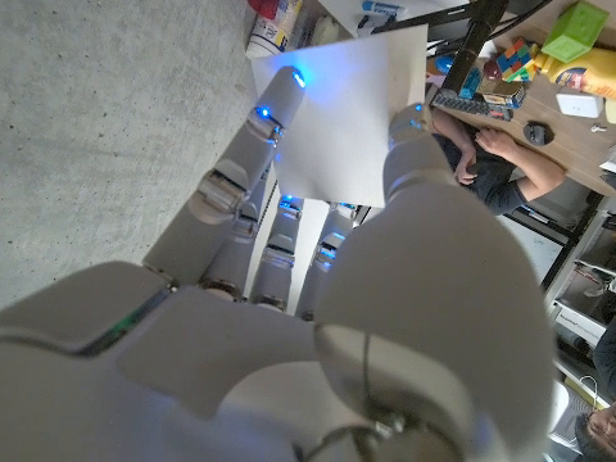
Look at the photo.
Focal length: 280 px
(1) need distance point (571, 221) to point (41, 225)
Options: 128.9 centimeters | 27.1 centimeters | 59.1 centimeters | 281.3 centimeters
Solution: 281.3 centimeters
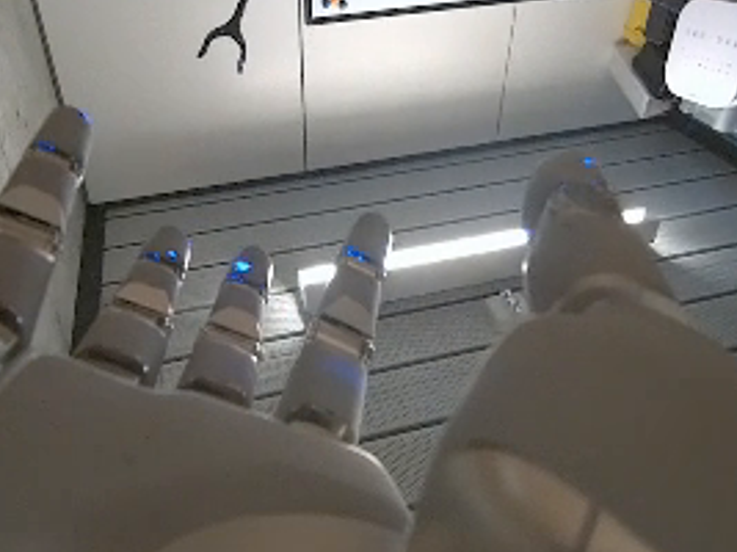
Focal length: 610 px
(2) need distance point (426, 296) to point (31, 12)
Options: 34.7 centimeters | 154.1 centimeters | 73.1 centimeters
Solution: 154.1 centimeters
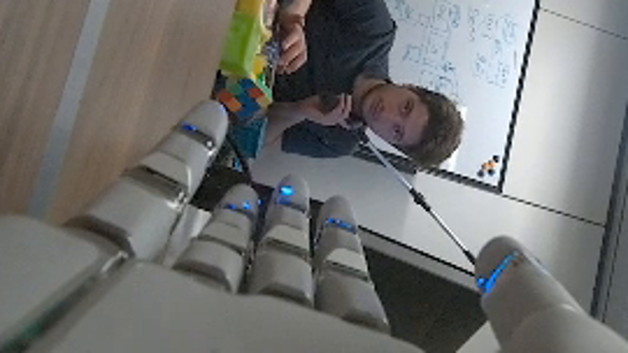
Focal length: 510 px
(3) need distance point (491, 98) to point (366, 203)
Options: 67.9 centimeters | 34.1 centimeters
Solution: 67.9 centimeters
